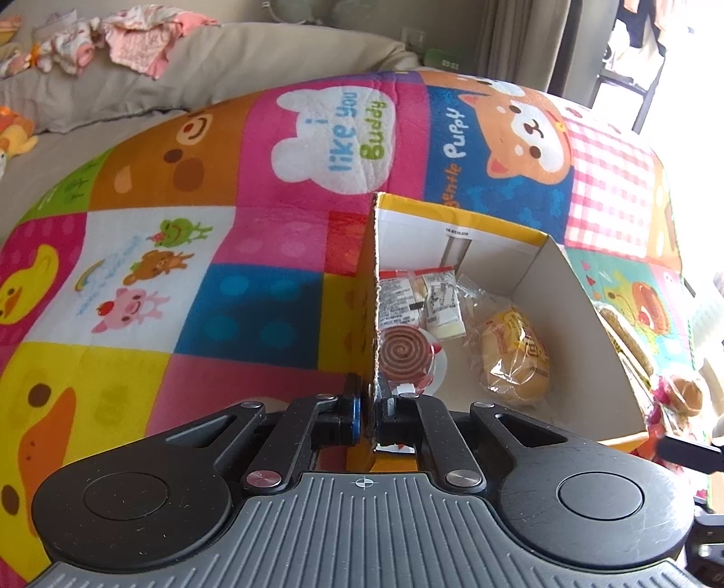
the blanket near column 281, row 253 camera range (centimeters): 29.0
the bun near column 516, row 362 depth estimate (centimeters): 20.4
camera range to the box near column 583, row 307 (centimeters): 19.1
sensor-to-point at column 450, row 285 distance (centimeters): 25.6
